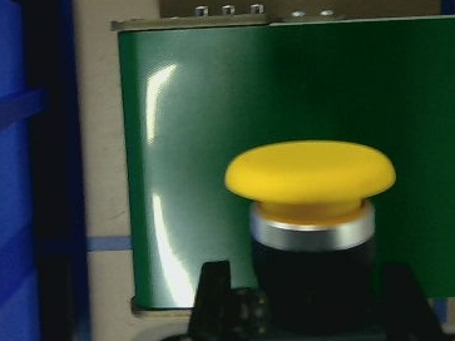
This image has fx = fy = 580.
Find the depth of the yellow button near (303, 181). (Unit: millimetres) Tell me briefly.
The camera is separated from the yellow button near (303, 181) by 135 millimetres.
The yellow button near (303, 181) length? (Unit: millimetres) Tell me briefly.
Tip to tip, the yellow button near (303, 181) measures about 42 millimetres.
